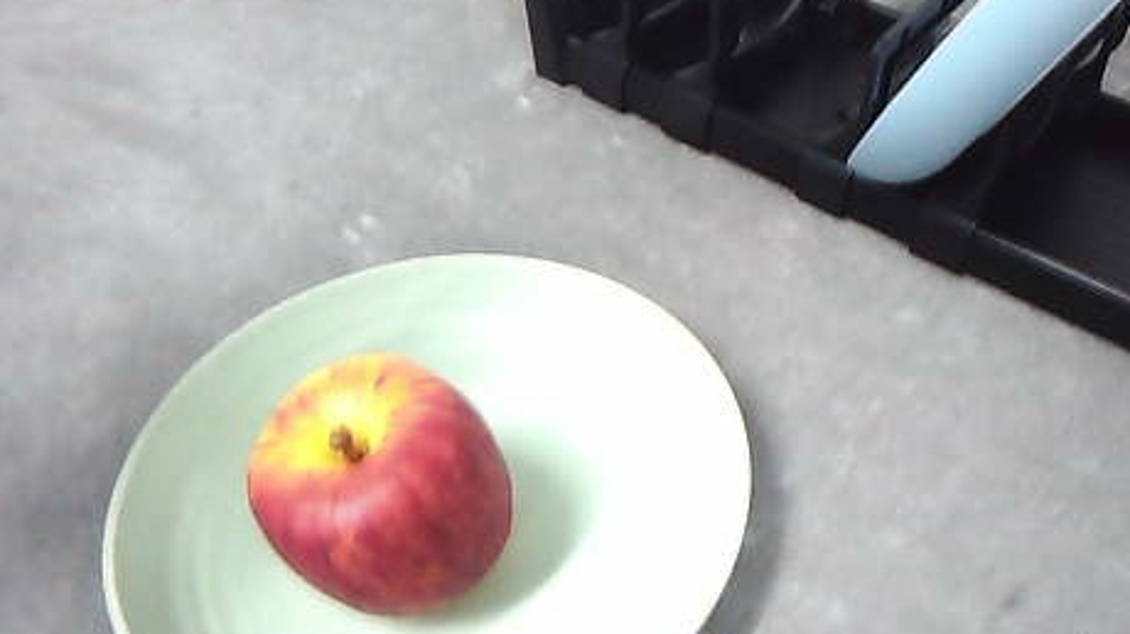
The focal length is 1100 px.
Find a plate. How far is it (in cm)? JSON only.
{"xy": [605, 450], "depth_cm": 38.9}
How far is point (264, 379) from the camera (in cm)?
38.2
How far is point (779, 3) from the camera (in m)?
0.48
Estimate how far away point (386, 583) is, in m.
0.30
